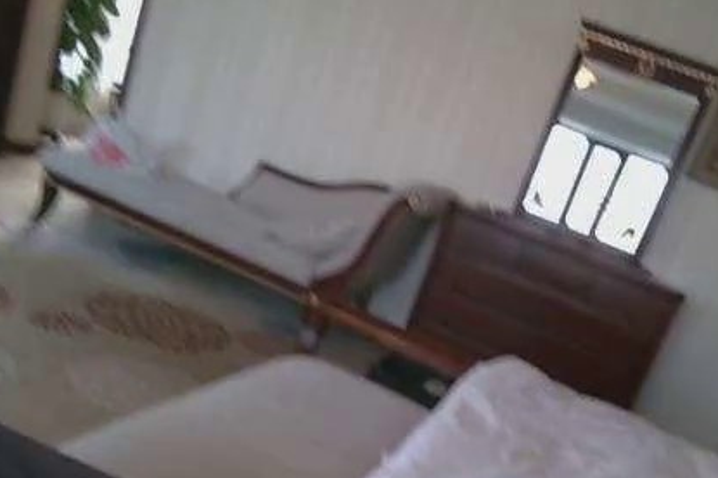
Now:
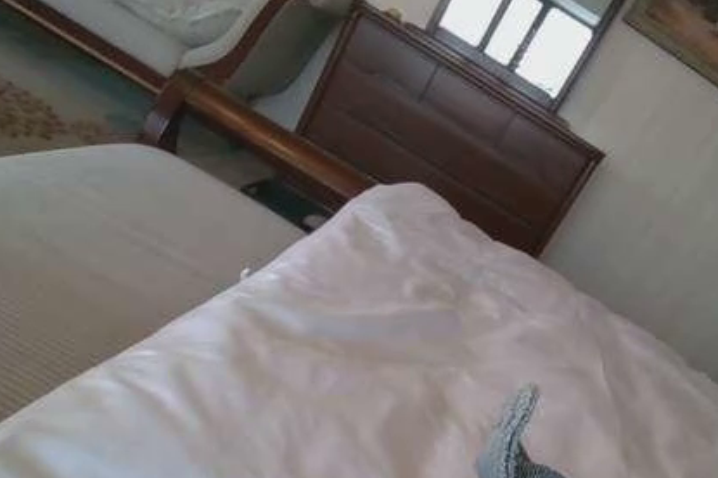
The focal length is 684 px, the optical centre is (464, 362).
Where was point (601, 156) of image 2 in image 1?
[682, 298]
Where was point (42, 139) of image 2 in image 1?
[216, 351]
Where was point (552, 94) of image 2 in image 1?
[632, 246]
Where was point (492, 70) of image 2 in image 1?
[574, 237]
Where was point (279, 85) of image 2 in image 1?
[392, 277]
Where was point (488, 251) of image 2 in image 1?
[574, 411]
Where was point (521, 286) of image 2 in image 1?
[603, 436]
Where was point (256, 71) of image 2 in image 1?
[375, 270]
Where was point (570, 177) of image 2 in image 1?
[655, 320]
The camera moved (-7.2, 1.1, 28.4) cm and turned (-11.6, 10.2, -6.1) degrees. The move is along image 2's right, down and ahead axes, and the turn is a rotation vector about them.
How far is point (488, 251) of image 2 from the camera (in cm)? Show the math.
Match in image 1: (574, 411)
Lens distortion: small
Corrected for the turn = (574, 411) rotated by (11.6, -10.2, 6.1) degrees = (453, 277)
Parallax in x = 453 - 488 = -35 px
Pixels from centre = 453 - 464 = -11 px
Depth = (focal length × move right - pixels from centre × move ahead) / parallax = (684 × (-7.2) - (-11) × 28.4) / (-35) = (-4924.8 - (-312.4)) / (-35) = -4612.4 / (-35) = 131.8 cm
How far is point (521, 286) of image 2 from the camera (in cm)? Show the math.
Match in image 1: (603, 436)
Lens distortion: small
Corrected for the turn = (603, 436) rotated by (11.6, -10.2, 6.1) degrees = (478, 304)
Parallax in x = 478 - 521 = -43 px
Pixels from centre = 478 - 464 = 14 px
Depth = (focal length × move right - pixels from centre × move ahead) / parallax = (684 × (-7.2) - 14 × 28.4) / (-43) = (-4924.8 - 397.6) / (-43) = -5322.4 / (-43) = 123.8 cm
